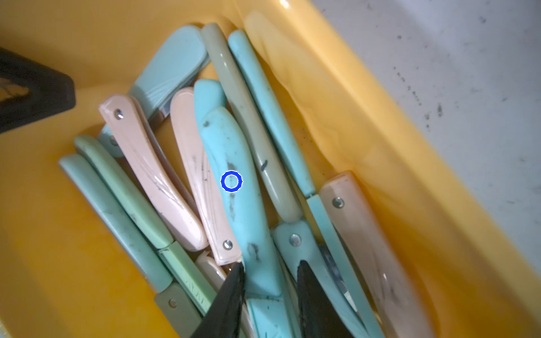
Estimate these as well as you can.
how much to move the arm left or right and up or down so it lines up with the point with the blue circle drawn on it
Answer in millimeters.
left 17 / up 44
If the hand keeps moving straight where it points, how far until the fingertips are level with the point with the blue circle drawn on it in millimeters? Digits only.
11
